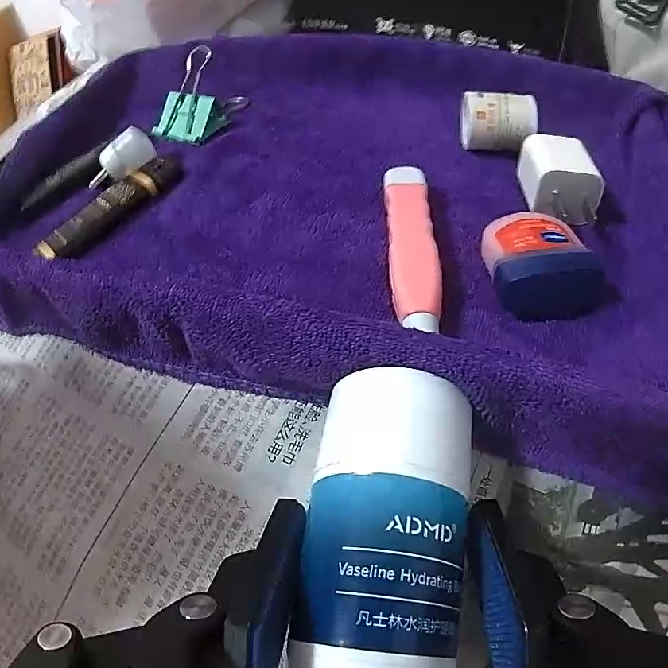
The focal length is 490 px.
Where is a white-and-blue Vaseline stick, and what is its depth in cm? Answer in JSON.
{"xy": [370, 651], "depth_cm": 8.1}
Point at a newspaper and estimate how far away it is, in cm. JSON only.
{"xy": [118, 483], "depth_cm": 13.0}
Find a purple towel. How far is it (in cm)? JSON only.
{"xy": [176, 281], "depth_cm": 11.9}
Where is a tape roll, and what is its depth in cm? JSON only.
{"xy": [494, 120], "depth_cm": 18.7}
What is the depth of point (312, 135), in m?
0.216
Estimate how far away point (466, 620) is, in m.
0.111
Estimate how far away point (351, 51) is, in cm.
22.6
